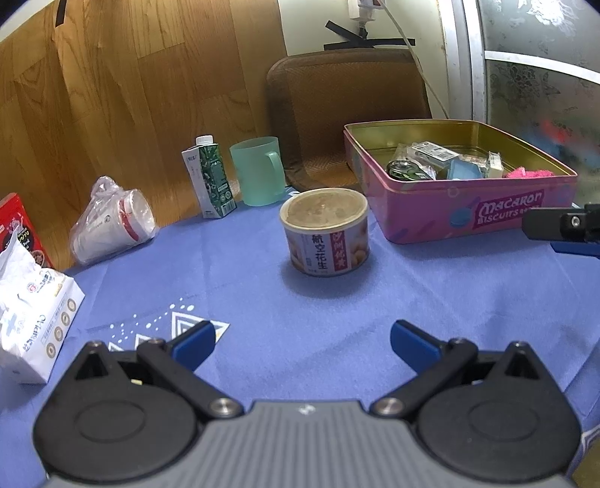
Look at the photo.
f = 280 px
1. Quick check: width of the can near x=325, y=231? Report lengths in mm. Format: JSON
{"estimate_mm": 73}
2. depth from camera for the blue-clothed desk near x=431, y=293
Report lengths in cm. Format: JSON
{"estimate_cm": 21.4}
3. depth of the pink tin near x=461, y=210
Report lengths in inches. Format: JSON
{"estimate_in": 9.8}
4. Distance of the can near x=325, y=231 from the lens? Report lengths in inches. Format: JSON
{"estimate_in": 9.0}
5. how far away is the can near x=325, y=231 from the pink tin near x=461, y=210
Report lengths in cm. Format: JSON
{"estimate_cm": 14.6}
